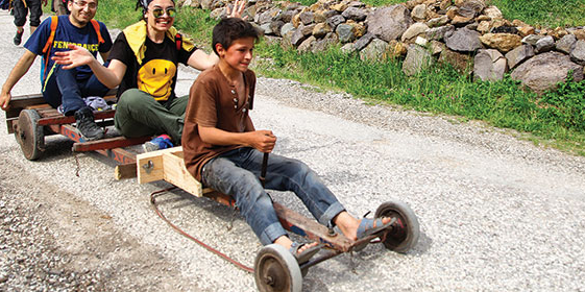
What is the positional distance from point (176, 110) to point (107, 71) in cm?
65

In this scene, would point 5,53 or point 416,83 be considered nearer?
point 416,83

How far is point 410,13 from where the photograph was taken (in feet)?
31.6

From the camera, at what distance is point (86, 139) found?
5.12 metres

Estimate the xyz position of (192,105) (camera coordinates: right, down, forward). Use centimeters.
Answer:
(-68, -28, 386)

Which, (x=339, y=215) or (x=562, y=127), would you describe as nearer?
(x=339, y=215)

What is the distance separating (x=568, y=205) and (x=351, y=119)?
3355 millimetres

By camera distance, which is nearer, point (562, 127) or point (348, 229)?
point (348, 229)

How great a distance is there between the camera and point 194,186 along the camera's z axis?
3996mm

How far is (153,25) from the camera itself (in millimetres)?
4954

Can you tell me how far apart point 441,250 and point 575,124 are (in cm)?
392

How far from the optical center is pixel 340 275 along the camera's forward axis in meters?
3.51

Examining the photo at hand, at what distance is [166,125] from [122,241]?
3.91 feet

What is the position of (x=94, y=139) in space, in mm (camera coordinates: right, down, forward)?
(-1764, -67, 5113)

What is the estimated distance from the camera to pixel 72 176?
5270mm

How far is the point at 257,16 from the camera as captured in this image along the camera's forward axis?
12.8m

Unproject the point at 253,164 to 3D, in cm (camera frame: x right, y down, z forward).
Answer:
(-27, 13, 404)

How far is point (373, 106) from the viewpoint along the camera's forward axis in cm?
792

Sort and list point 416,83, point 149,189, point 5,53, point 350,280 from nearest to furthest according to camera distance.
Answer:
point 350,280 < point 149,189 < point 416,83 < point 5,53

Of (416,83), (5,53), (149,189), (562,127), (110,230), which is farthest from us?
(5,53)

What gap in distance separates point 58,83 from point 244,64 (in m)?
2.60

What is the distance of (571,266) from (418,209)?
126 centimetres

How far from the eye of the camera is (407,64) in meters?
8.93
